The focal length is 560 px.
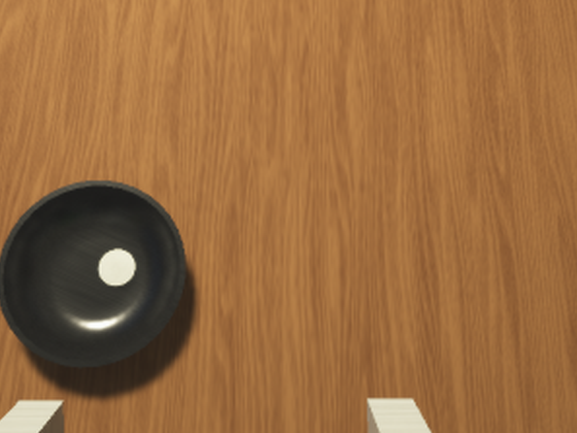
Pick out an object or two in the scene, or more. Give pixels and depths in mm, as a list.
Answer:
- bowl [68,278]: 296 mm
- coin [117,266]: 299 mm

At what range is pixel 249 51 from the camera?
0.34 metres

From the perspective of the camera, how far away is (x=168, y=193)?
0.32 metres

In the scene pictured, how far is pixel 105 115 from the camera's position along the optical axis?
0.32 metres

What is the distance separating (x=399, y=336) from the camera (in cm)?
32.5

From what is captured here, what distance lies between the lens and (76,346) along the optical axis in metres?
0.28
